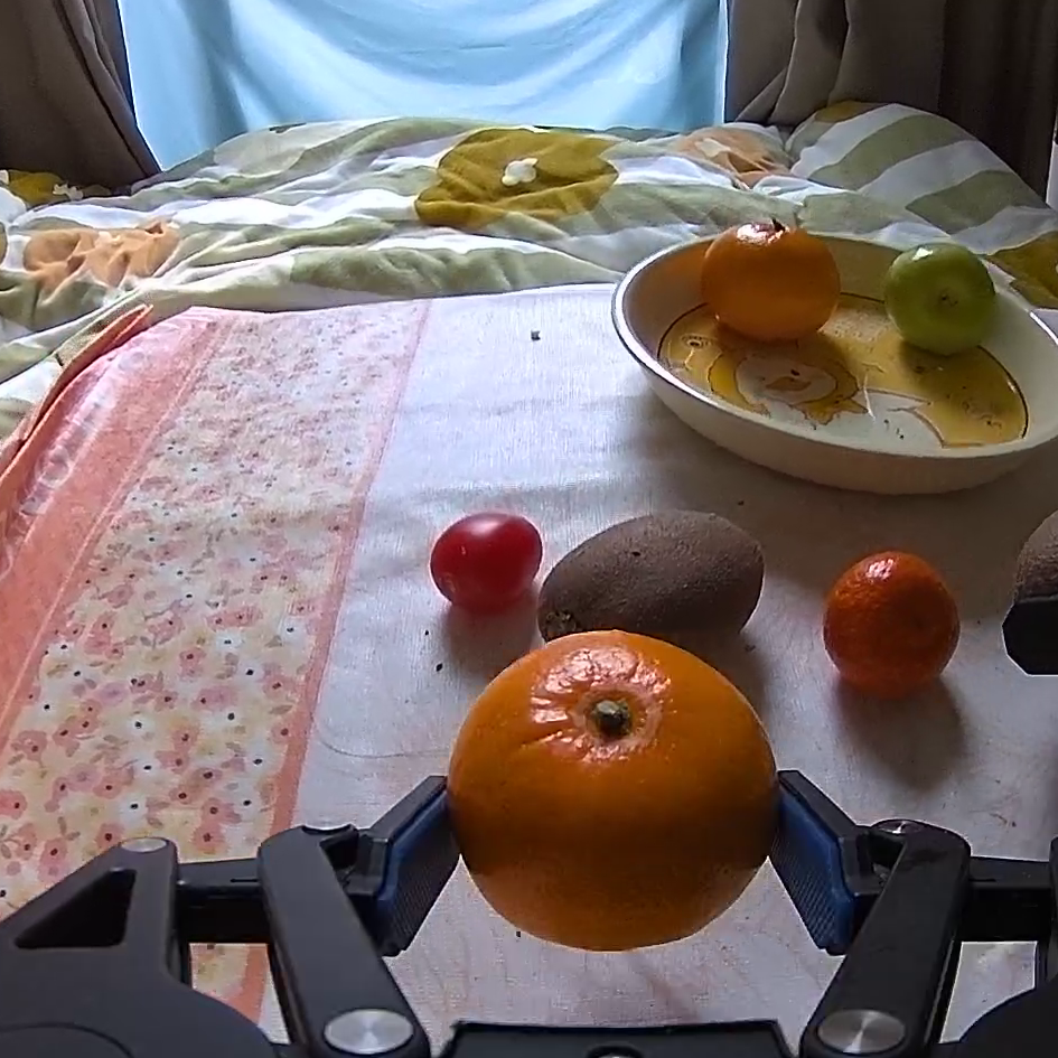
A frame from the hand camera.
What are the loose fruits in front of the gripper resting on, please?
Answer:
A white cloth with a pink floral border
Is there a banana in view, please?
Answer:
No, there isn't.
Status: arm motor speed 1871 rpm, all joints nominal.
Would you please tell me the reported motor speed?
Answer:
1871 rpm
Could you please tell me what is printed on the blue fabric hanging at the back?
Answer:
The blue fabric at the back looks plain, with no print on it.
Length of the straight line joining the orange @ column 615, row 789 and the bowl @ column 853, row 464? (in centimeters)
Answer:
17.8
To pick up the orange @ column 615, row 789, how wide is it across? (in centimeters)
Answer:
5.1
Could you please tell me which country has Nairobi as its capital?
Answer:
Kenya
